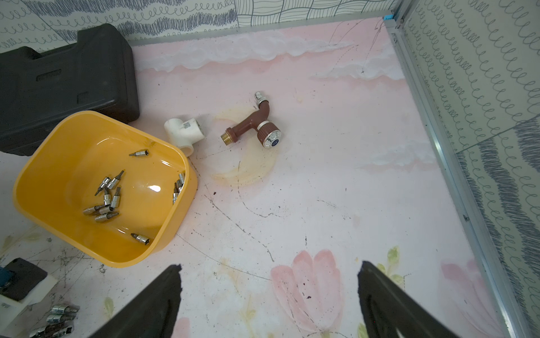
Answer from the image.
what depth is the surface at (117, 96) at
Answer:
32.0 centimeters
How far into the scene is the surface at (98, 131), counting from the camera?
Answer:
34.1 centimeters
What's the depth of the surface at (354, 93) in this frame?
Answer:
37.5 centimeters
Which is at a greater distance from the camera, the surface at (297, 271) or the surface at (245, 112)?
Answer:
The surface at (245, 112)
